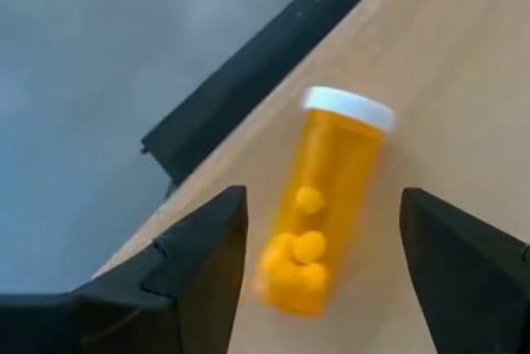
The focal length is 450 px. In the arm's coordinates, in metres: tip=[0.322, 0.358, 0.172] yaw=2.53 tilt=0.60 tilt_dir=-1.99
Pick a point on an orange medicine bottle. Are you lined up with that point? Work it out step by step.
Orange medicine bottle: pixel (317, 223)
Going straight down, the gripper lands at: (337, 215)
Offset right in the picture ≈ -0.006 m
Offset up in the picture ≈ -0.002 m
Picture right, in the arm's axes = (cos(yaw), sin(yaw)) = (cos(2.53), sin(2.53)) = (-0.819, 0.574)
Picture up, in the arm's axes = (-sin(yaw), cos(yaw)) = (-0.574, -0.819)
Move = offset right * picture right + offset up * picture up = -0.006 * (-0.819, 0.574) + (-0.002) * (-0.574, -0.819) = (0.006, -0.002) m
Goal = tip + move = (0.322, 0.358) + (0.006, -0.002) = (0.328, 0.356) m
Length of the move = sqrt(0.006^2 + (-0.002)^2) = 0.006 m
Lined up (within 0.02 m)? 0.006 < 0.02, so yes
